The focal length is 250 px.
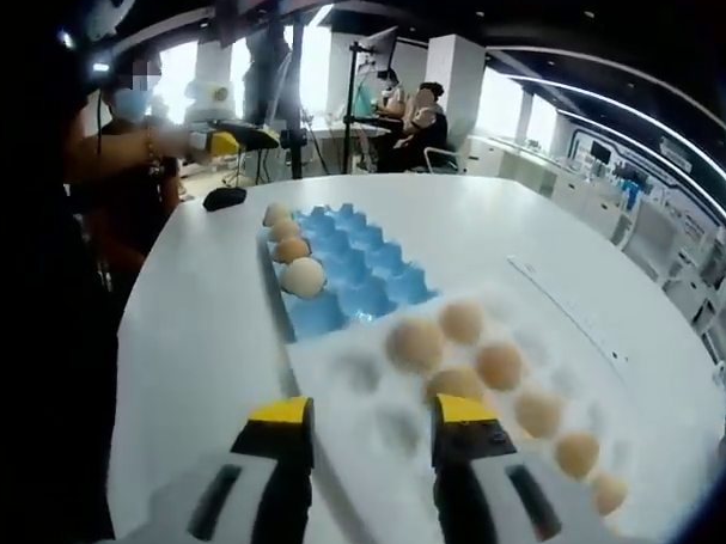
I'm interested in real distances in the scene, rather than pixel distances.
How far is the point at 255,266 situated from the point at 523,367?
310 millimetres

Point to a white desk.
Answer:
(189, 344)

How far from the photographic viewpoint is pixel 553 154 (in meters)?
4.398

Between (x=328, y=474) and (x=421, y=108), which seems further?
(x=421, y=108)

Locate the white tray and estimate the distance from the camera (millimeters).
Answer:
(398, 433), 129 millimeters

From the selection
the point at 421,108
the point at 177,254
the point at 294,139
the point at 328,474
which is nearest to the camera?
the point at 328,474

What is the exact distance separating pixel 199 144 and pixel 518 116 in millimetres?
6692

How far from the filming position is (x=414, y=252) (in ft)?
1.137

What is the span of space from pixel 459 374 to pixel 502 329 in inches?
3.23

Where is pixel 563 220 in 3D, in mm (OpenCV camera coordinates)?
(624, -168, 590)

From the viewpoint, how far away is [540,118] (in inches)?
170.46

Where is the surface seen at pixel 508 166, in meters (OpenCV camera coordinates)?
(1.785, -1.325, 2.538)

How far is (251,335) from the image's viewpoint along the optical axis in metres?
0.216

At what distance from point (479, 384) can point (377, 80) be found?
1.866 m

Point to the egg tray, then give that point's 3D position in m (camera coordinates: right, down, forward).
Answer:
[346,267], at (-0.018, -0.005, 0.269)

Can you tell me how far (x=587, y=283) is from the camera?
1.053 ft

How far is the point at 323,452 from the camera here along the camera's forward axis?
12.0cm

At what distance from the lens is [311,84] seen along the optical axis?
330.0 centimetres

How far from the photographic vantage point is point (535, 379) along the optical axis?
15.1 centimetres
